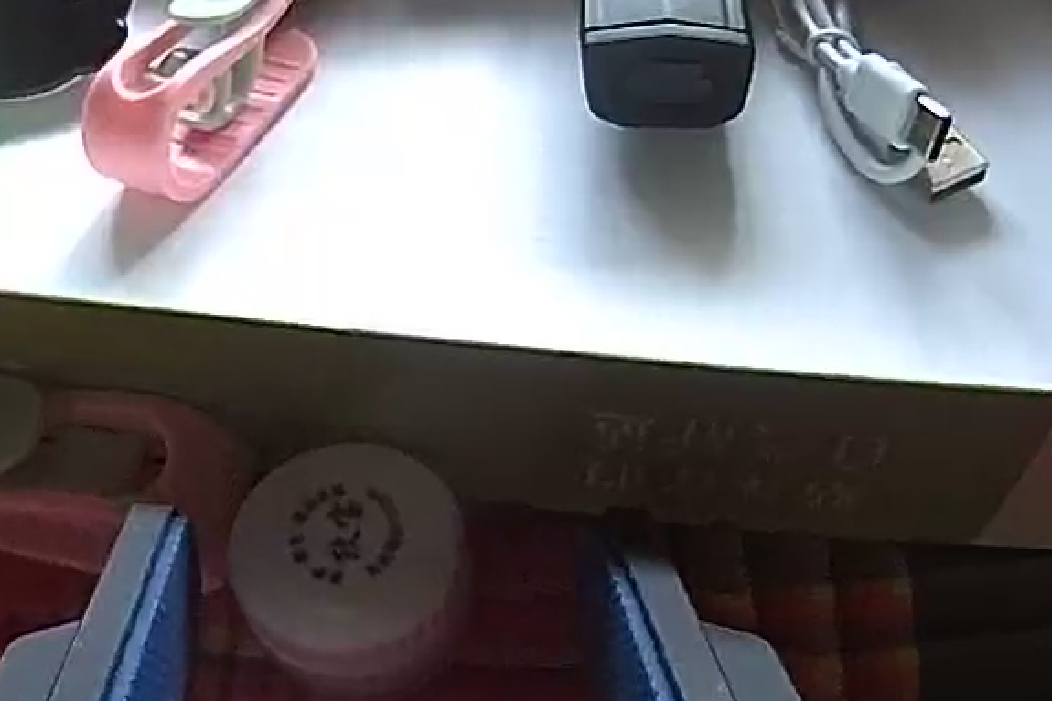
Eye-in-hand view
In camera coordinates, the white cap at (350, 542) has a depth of 121 millimeters.
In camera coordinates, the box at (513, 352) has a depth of 111 millimeters.
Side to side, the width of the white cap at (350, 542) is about 26 millimeters.
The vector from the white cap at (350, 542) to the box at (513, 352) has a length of 29 millimeters.
